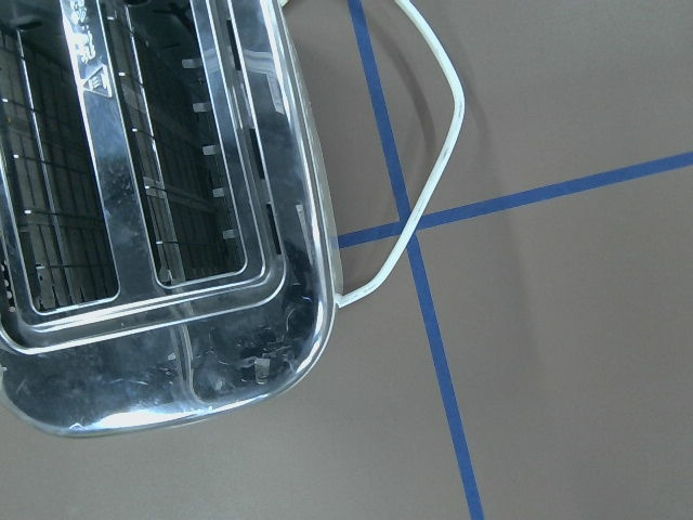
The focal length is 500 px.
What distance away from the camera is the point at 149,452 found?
15.69 inches

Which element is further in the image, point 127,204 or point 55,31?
point 55,31

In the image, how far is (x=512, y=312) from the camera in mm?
389

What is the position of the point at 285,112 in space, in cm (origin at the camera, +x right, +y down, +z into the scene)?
(-2.5, -6.2, 20.7)

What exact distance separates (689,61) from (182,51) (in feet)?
1.215

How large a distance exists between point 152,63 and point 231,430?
0.891 feet

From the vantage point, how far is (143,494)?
15.70 inches

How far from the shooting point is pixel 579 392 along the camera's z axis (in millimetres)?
388

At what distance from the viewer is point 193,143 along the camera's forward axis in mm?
324

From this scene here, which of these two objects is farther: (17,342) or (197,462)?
(197,462)

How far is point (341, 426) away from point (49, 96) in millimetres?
294

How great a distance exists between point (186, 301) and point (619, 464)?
360mm

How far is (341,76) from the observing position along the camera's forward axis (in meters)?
0.390

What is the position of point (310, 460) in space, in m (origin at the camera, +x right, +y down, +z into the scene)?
(-0.028, 0.156, 0.395)

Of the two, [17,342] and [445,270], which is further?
[445,270]

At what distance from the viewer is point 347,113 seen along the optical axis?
0.391 meters

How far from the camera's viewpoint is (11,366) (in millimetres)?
209

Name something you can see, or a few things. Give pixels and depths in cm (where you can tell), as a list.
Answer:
- chrome toaster (141, 217): 20.9 cm
- white cable (439, 171)
